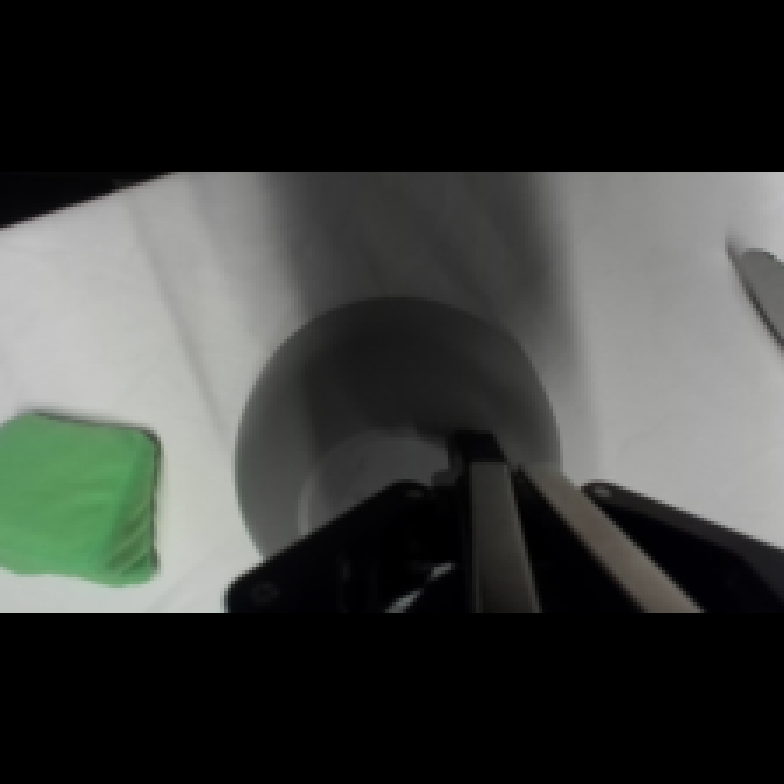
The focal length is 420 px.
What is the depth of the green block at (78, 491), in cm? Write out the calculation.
Actual size ~ 7.6 cm
Endpoints: (76, 574), (81, 424)
Size in pixels = sqrt((81 - 76)**2 + (574 - 424)**2) = 150 px
Distance from the camera = focal length * actual size / size in pixels = 420 * 7.6 / 150 = 21.3 cm
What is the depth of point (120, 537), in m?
0.220
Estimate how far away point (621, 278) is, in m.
0.212
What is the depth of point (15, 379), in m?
0.230
